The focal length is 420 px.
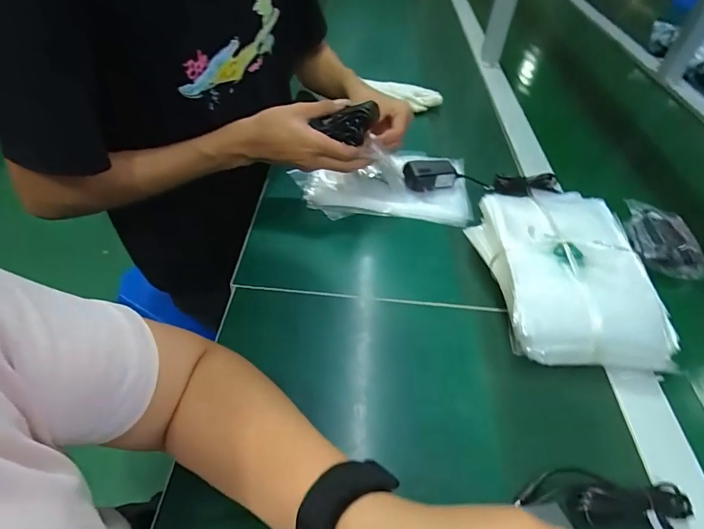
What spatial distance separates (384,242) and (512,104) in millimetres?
754

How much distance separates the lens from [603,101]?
52.40 inches

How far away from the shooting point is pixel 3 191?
62.0cm

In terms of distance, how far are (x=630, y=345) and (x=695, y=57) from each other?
1017mm

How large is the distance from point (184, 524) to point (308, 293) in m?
0.244

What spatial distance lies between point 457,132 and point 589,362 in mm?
1034

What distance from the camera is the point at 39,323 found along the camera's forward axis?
0.706 feet

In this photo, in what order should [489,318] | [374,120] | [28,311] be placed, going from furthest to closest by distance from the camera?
[374,120]
[489,318]
[28,311]

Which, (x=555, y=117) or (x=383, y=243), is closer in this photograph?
(x=383, y=243)

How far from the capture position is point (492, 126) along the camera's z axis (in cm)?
126.3

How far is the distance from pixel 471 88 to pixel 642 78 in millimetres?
532

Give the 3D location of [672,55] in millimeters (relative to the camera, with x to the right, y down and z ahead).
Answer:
(784, -510, 1026)

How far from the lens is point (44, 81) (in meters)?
0.397

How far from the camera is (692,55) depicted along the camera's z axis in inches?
40.37

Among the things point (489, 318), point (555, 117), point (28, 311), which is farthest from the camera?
point (555, 117)

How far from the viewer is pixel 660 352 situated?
16.60 inches

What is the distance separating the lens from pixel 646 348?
1.391 ft

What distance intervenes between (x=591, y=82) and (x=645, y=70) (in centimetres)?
14.8

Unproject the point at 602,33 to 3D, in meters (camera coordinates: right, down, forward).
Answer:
(0.713, -0.655, 1.194)

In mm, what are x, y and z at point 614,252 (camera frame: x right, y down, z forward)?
(285, -13, 456)

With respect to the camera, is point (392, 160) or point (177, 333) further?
point (392, 160)

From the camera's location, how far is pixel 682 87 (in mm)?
1035

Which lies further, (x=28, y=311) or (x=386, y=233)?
(x=386, y=233)
